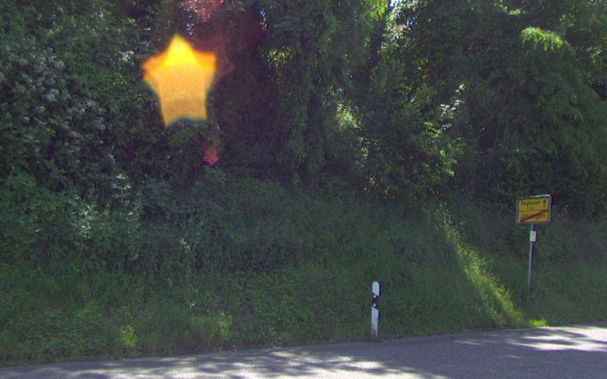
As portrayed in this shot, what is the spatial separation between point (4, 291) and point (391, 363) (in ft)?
20.5

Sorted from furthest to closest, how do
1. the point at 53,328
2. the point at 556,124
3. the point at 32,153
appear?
the point at 556,124 → the point at 32,153 → the point at 53,328

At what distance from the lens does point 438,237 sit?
16398 millimetres

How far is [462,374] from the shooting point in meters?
8.60

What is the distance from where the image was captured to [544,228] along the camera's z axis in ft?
63.4

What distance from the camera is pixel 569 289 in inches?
708

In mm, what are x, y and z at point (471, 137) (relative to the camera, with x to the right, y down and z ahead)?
(5484, -1588, 21576)

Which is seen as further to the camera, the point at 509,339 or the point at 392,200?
the point at 392,200

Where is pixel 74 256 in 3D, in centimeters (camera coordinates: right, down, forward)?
(-408, 112, 1035)

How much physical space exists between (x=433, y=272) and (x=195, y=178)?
6.36 meters

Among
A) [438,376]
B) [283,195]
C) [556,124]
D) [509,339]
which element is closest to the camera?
[438,376]

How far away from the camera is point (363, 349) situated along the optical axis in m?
10.5

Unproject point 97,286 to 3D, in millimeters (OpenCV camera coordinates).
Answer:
(-3591, 1610, 10134)

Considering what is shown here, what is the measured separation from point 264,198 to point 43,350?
710cm

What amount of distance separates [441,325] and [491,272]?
3.70 meters

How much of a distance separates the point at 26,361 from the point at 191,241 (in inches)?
172

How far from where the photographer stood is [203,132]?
46.8 feet

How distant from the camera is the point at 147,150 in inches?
540

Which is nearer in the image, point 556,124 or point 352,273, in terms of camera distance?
point 352,273

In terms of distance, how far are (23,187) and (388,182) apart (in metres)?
9.71

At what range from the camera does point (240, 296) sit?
1183 centimetres

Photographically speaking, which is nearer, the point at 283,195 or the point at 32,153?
the point at 32,153

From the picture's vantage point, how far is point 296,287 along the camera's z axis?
12584mm
